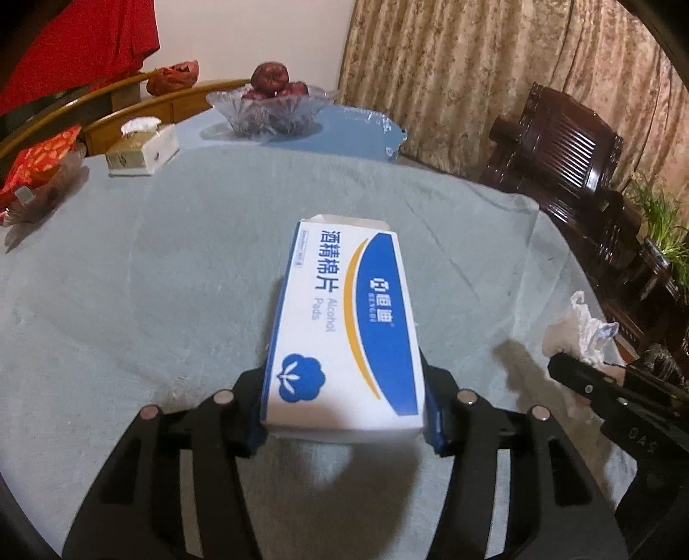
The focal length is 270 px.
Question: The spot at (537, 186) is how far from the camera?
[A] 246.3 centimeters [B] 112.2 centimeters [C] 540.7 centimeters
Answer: B

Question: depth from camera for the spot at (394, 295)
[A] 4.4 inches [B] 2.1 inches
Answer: A

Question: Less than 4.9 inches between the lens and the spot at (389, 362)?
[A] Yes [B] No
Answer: A

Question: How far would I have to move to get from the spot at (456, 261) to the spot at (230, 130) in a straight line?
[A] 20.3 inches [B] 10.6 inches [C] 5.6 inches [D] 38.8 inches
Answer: A

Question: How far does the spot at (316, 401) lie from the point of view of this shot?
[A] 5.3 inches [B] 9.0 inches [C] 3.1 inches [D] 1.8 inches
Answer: C

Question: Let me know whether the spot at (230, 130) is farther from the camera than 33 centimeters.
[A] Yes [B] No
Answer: A

